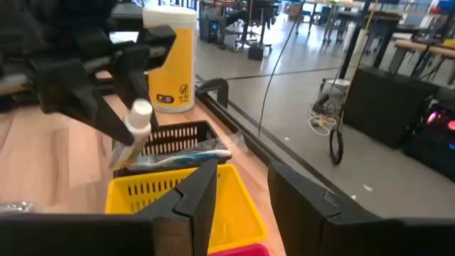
How far forward of the tool tip is the black slotted basket at (174, 137), along the tool axis?
~0.271 m

With depth held fixed, what translation aligns the gripper with the white lid at (171, 13)?
0.114 m left / 0.107 m up

To grab the black slotted basket at (174, 137), do I steer left or right?
left

Along the gripper's forward direction, how far do the fingertips have left to the white lid at (171, 13)?
~0.384 m

